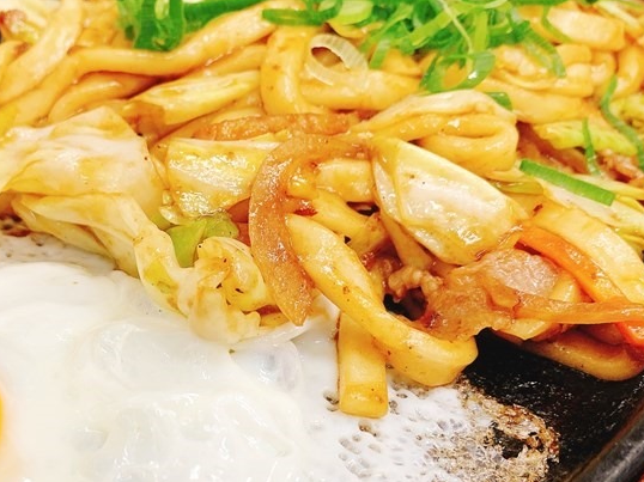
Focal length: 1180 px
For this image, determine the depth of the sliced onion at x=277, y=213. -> I'd say 0.186 meters.
